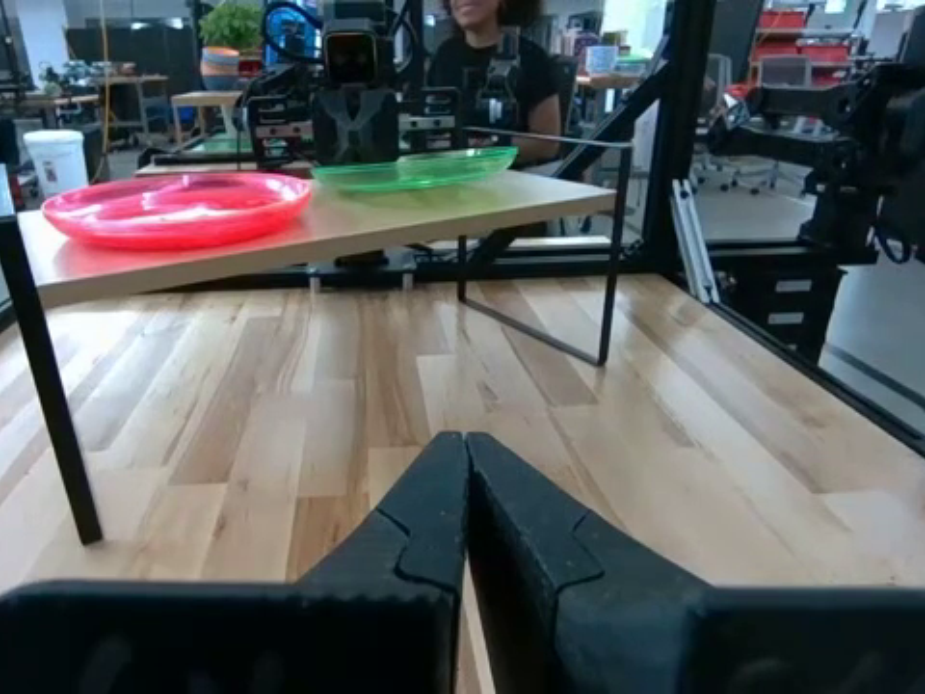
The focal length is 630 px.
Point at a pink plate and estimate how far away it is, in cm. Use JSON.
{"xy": [212, 195], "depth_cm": 41.1}
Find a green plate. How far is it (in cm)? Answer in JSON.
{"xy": [432, 170], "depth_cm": 48.3}
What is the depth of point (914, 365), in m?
2.43
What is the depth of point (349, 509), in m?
0.37
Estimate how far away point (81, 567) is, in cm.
32.7
